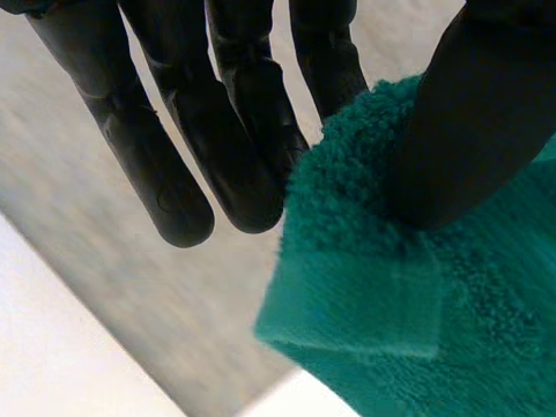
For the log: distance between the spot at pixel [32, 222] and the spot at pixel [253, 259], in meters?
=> 0.331 m
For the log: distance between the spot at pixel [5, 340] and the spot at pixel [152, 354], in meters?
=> 0.242 m
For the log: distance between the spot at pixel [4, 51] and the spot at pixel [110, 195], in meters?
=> 0.244 m
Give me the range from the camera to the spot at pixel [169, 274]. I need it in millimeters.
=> 707 mm
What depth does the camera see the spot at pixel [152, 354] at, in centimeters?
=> 71.5 cm
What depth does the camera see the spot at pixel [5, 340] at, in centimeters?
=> 51.4 cm
